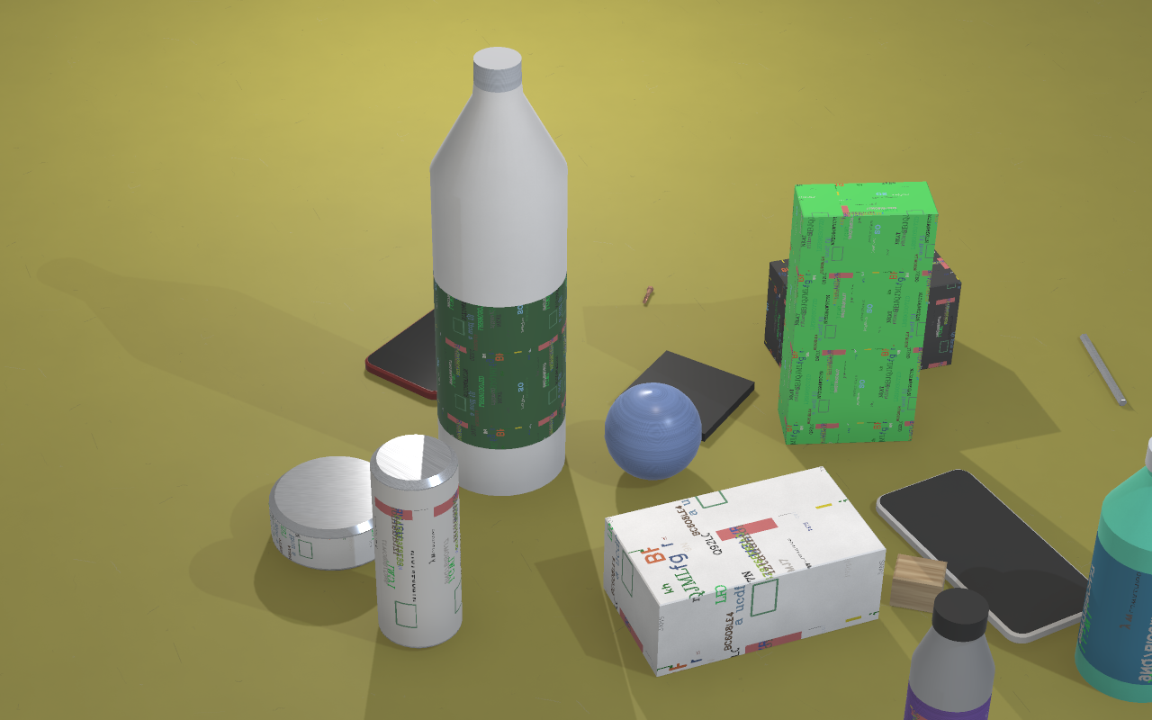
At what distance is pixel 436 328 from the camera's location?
4.943 ft

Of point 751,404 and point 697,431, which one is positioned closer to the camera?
point 697,431

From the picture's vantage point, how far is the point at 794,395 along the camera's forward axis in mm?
1576

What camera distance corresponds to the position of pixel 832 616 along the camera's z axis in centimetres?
143.5

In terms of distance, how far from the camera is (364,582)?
1.477 m

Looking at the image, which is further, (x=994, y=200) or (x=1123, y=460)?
(x=994, y=200)

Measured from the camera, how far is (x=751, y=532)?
1.429m

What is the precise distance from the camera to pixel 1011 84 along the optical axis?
2.037 m

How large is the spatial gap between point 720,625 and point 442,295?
28.2 centimetres

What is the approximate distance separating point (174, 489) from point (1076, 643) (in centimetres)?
60.8

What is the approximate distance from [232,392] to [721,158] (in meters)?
0.503

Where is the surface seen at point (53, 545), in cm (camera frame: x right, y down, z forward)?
(-34.5, 12.3, 150.4)

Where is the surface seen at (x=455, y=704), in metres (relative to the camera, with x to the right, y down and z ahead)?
(-0.073, 0.209, 1.386)

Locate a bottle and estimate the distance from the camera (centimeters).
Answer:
[952,661], 125.1 centimeters

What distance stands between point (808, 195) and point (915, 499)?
8.59 inches

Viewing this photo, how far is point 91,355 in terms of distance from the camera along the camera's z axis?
168.1cm

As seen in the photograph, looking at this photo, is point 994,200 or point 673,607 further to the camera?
point 994,200

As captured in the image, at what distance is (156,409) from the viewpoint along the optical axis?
1.628 metres

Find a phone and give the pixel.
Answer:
(988, 553)
